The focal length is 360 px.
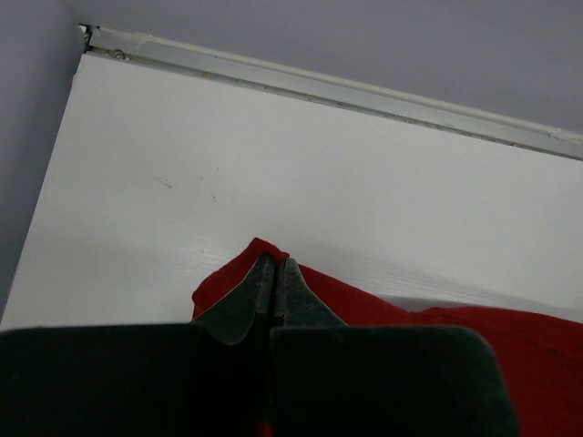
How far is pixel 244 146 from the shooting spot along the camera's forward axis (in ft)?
1.336

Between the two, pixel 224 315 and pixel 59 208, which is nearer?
pixel 224 315

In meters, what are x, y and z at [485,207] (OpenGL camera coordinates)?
(0.227, 0.020, -0.421)

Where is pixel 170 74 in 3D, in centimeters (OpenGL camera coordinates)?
(-14.3, 17.4, -41.2)

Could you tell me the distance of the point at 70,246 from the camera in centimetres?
37.3

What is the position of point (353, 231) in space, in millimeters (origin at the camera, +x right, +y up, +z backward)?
(68, -9, -403)

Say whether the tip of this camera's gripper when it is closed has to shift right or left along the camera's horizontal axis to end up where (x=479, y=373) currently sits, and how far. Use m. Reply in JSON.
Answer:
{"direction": "right", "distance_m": 0.023}

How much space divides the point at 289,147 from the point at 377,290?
0.191 m

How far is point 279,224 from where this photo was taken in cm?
39.7

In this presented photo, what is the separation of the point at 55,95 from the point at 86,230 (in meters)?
0.168

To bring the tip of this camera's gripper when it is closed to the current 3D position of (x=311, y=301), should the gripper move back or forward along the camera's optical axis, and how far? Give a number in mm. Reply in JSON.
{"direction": "back", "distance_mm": 56}

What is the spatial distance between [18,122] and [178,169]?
173mm

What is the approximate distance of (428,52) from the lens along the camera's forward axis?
1.172ft

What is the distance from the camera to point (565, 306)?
16.17 inches

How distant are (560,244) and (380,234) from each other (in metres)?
0.223

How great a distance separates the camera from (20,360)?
0.033 meters

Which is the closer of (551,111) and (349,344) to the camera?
(349,344)

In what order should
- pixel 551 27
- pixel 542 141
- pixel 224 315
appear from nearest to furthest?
pixel 224 315, pixel 551 27, pixel 542 141

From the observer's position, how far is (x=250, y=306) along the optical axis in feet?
0.295

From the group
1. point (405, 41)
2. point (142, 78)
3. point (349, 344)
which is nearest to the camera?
point (349, 344)

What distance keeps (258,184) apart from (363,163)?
0.125 meters

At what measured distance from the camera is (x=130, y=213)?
0.384 metres

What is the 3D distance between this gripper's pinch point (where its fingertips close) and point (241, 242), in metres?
0.246

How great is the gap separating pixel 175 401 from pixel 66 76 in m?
0.500

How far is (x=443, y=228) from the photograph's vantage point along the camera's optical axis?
1.353ft

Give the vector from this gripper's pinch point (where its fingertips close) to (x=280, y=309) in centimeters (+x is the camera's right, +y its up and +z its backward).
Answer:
(0.2, -0.5, 6.1)

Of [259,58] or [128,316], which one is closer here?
[128,316]
